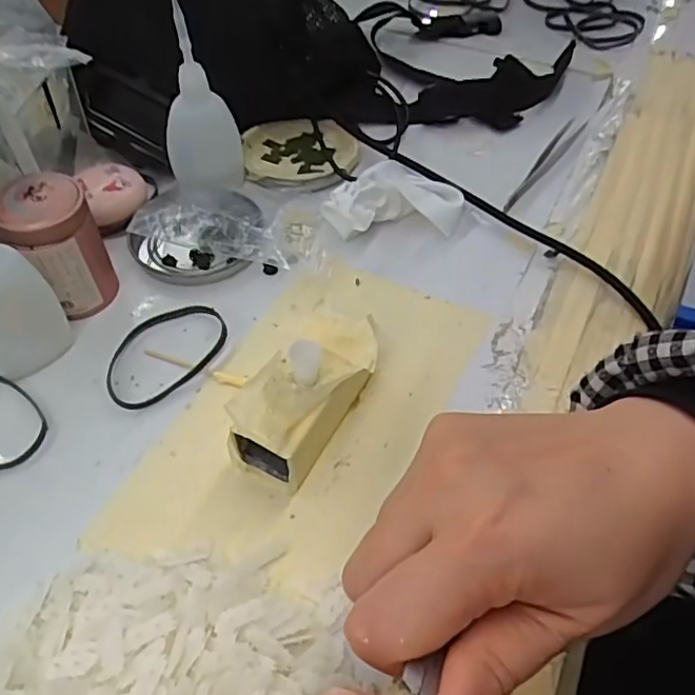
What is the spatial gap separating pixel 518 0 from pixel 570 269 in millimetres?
384

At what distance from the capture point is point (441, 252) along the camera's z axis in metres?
0.381

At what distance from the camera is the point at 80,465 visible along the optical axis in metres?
0.289

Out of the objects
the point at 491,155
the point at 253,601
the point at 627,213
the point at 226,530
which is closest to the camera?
the point at 253,601

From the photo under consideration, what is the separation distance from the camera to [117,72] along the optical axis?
0.430 meters

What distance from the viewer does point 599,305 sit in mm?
349

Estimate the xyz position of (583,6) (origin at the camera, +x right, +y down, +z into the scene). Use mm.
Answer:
(222, -320, 593)

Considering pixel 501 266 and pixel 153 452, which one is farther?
pixel 501 266

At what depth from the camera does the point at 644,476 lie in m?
0.184

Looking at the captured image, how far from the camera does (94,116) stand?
0.445 m

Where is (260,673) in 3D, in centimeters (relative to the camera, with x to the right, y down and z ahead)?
(-3.1, 11.5, 22.3)

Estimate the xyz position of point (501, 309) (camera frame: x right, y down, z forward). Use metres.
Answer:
(0.086, -0.021, 0.350)

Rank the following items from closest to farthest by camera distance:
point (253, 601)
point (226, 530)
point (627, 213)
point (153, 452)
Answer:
1. point (253, 601)
2. point (226, 530)
3. point (153, 452)
4. point (627, 213)

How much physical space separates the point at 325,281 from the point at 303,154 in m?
0.133

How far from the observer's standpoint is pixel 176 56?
1.166 ft

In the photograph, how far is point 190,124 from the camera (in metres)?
0.382

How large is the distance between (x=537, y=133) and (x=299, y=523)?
340mm

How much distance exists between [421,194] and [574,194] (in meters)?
0.105

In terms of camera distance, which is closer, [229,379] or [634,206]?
[229,379]

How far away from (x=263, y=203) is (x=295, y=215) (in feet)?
0.076

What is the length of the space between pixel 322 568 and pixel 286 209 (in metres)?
0.215

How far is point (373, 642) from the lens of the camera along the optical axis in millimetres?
164

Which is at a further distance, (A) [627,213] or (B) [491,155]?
(B) [491,155]
